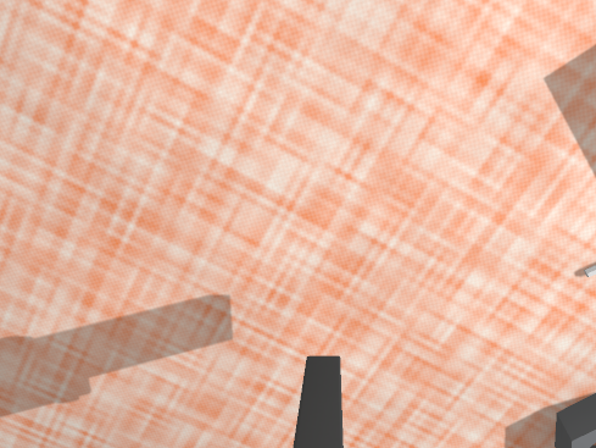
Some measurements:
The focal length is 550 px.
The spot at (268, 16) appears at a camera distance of 18.0 cm.
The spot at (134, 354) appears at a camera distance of 23.1 cm.
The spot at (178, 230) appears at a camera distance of 20.9 cm.
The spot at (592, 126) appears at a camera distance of 18.4 cm.
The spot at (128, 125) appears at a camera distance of 19.6 cm.
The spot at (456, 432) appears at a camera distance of 23.5 cm.
